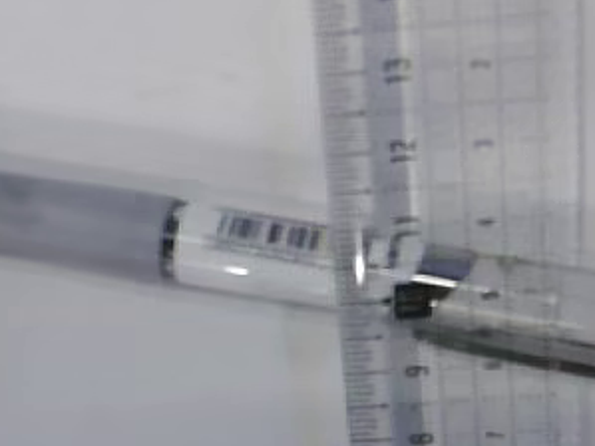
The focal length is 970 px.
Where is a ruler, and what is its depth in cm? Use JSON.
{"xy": [444, 22], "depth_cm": 13.4}
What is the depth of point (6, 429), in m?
0.153
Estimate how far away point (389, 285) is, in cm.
13.6
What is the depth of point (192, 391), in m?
0.150
